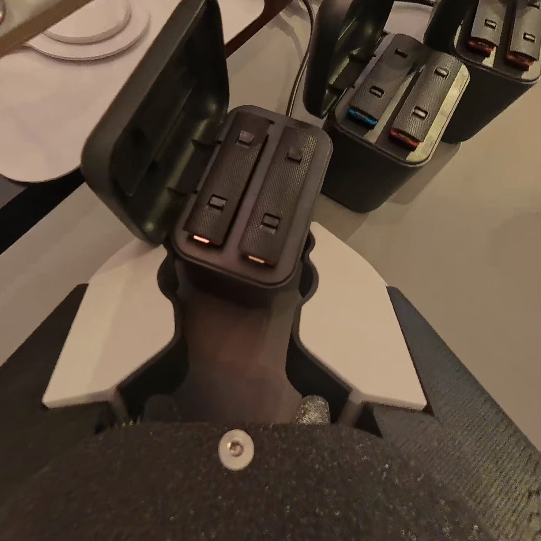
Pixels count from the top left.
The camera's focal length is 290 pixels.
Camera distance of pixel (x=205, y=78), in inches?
Maybe 4 in.

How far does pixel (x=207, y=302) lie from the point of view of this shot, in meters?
It's about 0.15 m away.

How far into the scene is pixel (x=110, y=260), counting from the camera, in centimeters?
Close to 9 cm.

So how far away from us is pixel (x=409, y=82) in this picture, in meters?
Depth: 0.13 m.

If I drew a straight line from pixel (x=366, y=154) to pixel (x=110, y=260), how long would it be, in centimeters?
Roughly 11 cm in a straight line.

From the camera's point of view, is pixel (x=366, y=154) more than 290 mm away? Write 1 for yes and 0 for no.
0

